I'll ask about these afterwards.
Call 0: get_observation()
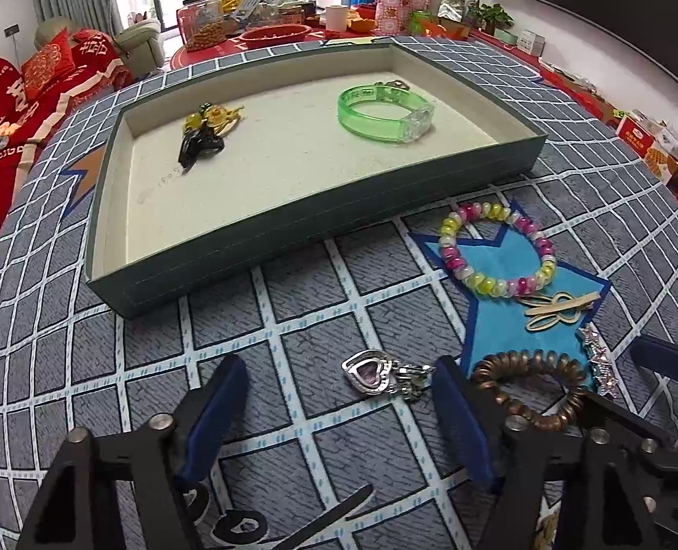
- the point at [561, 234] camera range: 165 mm
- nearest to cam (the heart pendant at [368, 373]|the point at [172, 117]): The heart pendant at [368, 373]
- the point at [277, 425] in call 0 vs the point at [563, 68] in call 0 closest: The point at [277, 425] in call 0
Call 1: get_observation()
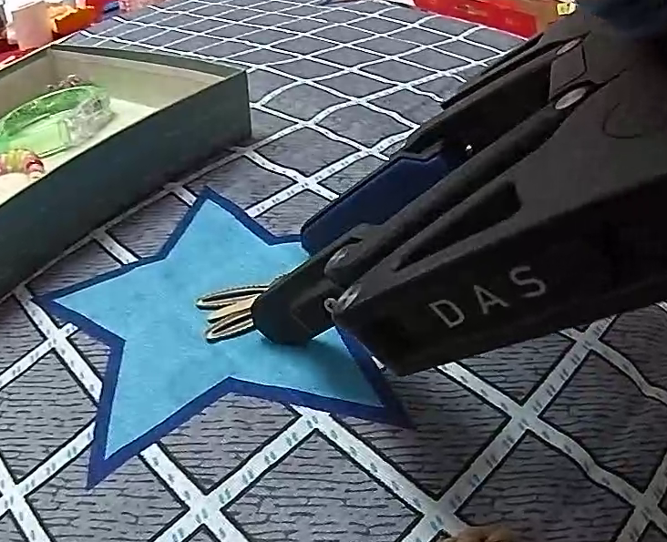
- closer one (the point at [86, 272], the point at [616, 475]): The point at [616, 475]
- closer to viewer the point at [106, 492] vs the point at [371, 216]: The point at [106, 492]
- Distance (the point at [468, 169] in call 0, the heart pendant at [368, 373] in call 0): 124 mm
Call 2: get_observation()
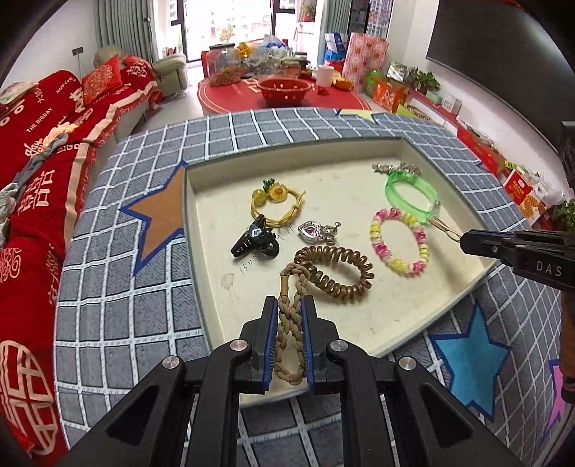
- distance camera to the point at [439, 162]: 301 mm
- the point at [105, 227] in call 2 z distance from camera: 189 mm
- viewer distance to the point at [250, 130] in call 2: 299 mm
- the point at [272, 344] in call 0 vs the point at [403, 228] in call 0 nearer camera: The point at [272, 344] in call 0
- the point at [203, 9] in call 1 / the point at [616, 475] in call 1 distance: 536 mm
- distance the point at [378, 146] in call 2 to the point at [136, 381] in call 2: 361 mm
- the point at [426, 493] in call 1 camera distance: 128 mm
